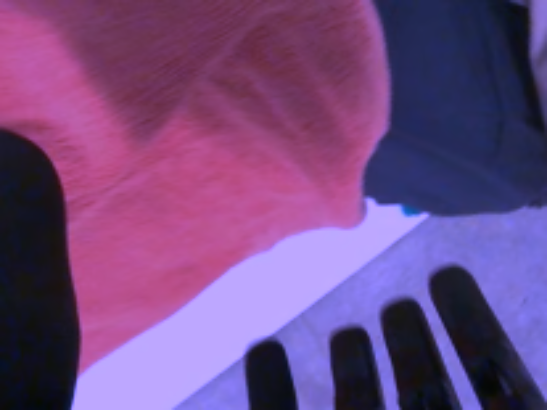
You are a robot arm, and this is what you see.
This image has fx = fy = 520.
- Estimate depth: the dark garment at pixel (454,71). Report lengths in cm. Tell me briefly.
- Its depth is about 23.7 cm.
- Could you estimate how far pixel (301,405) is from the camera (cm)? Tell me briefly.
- Roughly 68.8 cm.
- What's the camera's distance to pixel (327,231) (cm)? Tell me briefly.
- 51.1 cm or so.
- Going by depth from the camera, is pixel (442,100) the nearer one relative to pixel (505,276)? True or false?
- True.
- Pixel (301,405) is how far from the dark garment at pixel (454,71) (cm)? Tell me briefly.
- Around 56.0 cm, point to point.
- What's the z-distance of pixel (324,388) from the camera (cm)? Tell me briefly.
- About 68.3 cm.
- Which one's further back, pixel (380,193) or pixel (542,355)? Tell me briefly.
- Pixel (542,355), it's more distant.
